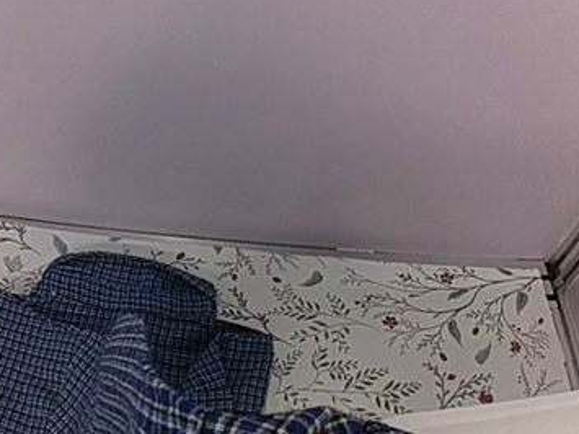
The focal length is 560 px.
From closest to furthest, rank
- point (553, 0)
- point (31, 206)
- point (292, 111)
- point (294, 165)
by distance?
point (553, 0) < point (292, 111) < point (294, 165) < point (31, 206)

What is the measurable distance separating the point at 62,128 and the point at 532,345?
531 millimetres

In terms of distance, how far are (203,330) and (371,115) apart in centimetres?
24.8

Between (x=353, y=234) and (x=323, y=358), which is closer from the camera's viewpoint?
(x=323, y=358)

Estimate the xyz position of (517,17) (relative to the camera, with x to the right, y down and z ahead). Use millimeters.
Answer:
(184, -158, 400)

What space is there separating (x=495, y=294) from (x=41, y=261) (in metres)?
0.49

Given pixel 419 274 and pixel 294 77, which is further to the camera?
pixel 419 274

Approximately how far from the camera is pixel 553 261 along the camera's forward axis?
25.15 inches

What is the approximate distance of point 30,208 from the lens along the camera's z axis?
569 mm

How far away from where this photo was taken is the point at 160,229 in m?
0.59

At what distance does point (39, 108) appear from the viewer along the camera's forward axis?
1.532 ft

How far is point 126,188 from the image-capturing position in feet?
1.79

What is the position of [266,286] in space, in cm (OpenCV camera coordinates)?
(-2.3, 7.1, 56.7)

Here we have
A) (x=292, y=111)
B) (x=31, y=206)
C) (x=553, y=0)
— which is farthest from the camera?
(x=31, y=206)

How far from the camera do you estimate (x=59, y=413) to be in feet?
1.41

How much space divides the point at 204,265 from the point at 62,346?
6.77 inches

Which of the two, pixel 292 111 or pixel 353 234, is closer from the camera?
pixel 292 111

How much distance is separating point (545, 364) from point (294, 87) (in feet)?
1.29

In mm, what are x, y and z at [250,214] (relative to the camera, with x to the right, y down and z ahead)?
(-40, -2, 576)

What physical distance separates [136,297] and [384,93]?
29.7 centimetres

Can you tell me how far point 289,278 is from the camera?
1.897 feet

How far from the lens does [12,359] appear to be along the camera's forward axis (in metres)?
0.45

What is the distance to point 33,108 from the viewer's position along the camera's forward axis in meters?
0.47
